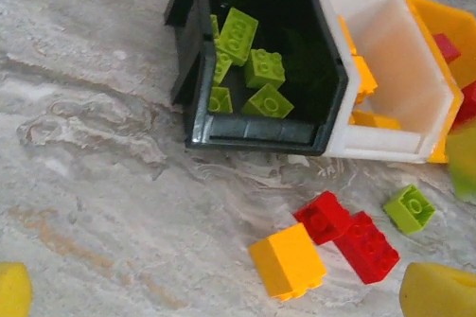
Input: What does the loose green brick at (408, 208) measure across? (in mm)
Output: I'd say 39 millimetres.
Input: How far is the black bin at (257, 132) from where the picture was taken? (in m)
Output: It's roughly 0.281 metres from the lens.
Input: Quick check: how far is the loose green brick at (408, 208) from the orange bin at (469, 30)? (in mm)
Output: Just about 250 millimetres.
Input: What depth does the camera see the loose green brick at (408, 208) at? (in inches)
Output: Its depth is about 12.9 inches.
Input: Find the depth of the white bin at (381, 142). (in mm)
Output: About 326 millimetres.
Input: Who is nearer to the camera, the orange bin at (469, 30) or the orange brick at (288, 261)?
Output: It's the orange brick.
